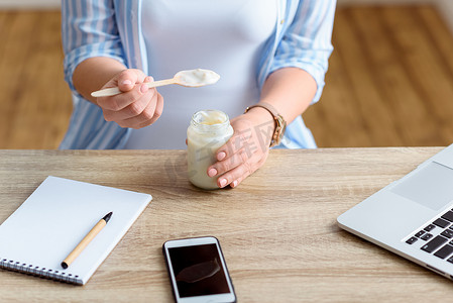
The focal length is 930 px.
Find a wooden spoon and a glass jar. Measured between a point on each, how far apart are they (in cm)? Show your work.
Wooden spoon: at (177, 79), depth ≈ 125.3 cm
Glass jar: at (206, 144), depth ≈ 123.8 cm
Offset across the image ≈ 9.7 cm
Depth offset = 125.3 - 123.8 = 1.5 cm
Total distance = sqrt(offset across the image^2 + depth offset^2) = sqrt(9.7^2 + 1.5^2) = 9.8 cm
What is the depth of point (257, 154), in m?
1.295
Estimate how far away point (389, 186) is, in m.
1.259
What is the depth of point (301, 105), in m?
1.490
